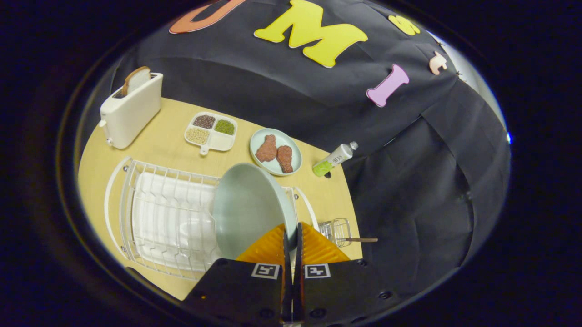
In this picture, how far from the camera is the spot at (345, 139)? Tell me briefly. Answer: Around 86.1 cm.
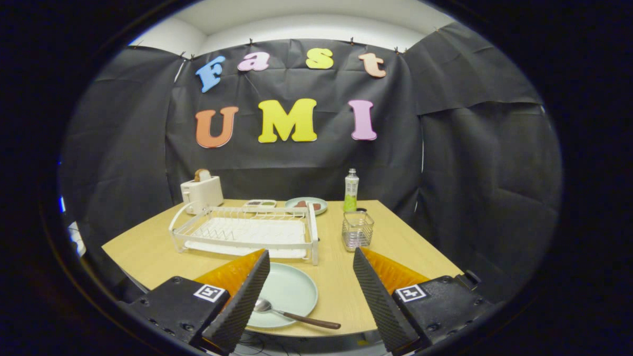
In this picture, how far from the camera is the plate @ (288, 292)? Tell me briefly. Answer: Around 25.5 cm.
